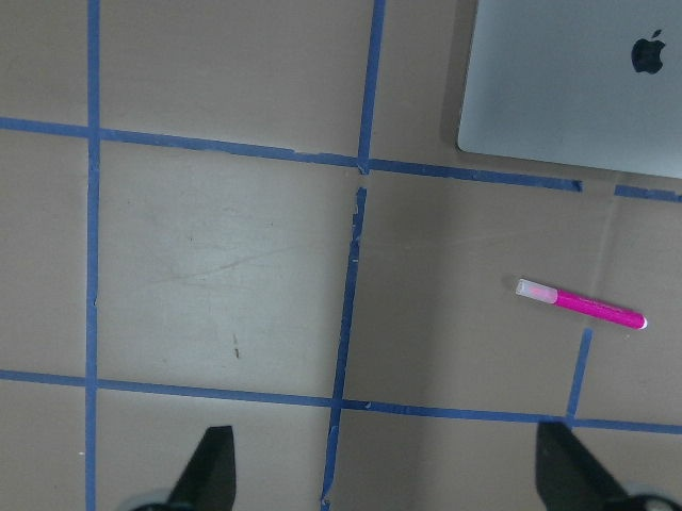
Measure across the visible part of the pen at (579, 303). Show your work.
True size: about 13.9 cm
Edge pixels: (517, 285), (647, 324)
Apparent size = sqrt((647 - 517)^2 + (324 - 285)^2) = 136 px
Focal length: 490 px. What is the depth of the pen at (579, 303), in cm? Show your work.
Depth = focal length * true size / apparent size = 490 * 13.9 / 136 = 50.1 cm
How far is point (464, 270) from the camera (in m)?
0.476
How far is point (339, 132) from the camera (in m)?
0.446
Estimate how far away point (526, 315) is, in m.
0.488
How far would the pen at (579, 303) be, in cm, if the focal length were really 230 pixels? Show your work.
Depth = focal length * true size / apparent size = 230 * 13.9 / 136 = 23.5 cm
